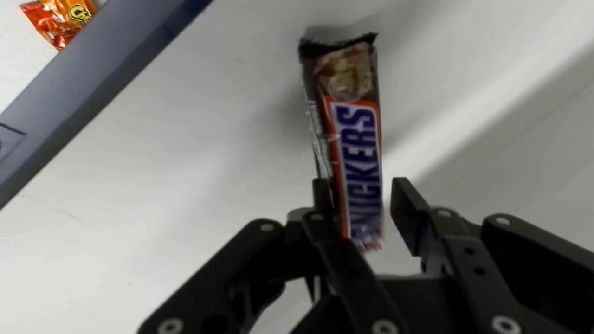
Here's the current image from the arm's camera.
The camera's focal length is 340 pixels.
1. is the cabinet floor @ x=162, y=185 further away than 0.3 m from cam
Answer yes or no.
No
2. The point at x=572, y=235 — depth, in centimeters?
About 30.3 cm
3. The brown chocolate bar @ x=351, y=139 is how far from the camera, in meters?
About 0.136 m
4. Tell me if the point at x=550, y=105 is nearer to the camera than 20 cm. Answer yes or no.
No
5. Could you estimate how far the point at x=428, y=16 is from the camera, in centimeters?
About 17.1 cm
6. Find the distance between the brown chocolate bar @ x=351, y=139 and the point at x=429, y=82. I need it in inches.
About 4.2 in
